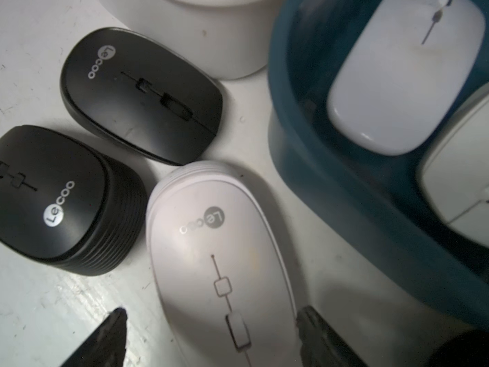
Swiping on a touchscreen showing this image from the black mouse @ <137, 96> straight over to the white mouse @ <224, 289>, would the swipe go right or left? right
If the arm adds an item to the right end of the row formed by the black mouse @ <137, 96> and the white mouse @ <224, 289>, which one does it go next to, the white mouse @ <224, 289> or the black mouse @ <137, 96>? the white mouse
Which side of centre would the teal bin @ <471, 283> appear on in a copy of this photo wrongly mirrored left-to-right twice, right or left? right
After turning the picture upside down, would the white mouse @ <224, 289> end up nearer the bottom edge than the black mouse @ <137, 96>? no
